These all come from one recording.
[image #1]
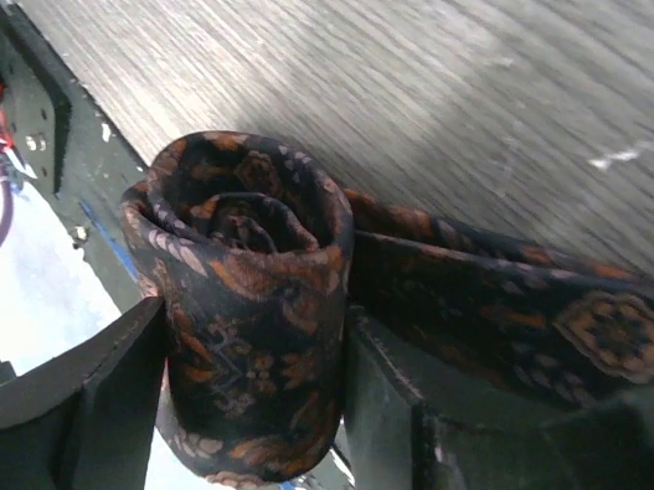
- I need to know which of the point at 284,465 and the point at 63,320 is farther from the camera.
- the point at 63,320
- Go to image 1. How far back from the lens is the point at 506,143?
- 11.1 centimeters
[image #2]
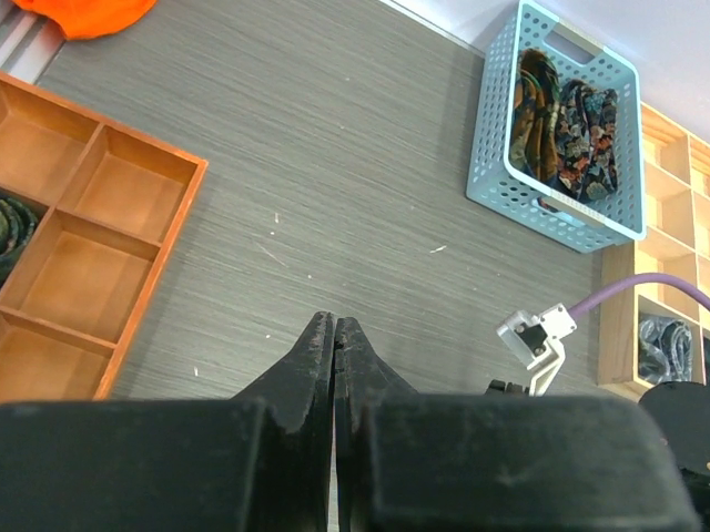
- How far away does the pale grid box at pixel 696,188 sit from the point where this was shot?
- 76.9 centimeters
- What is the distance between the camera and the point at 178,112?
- 46.8 centimeters
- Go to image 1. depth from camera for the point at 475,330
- 12.6 centimeters
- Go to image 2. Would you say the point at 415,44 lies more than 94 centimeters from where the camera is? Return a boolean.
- false
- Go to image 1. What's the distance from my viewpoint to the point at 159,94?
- 19.2 centimeters
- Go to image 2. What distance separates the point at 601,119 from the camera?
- 67.2 centimeters
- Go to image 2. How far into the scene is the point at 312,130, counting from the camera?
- 52.6 centimeters
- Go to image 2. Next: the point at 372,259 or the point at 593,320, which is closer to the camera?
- the point at 372,259
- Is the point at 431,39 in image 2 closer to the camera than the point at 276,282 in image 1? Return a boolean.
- false
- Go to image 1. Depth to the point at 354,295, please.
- 14.6 centimeters
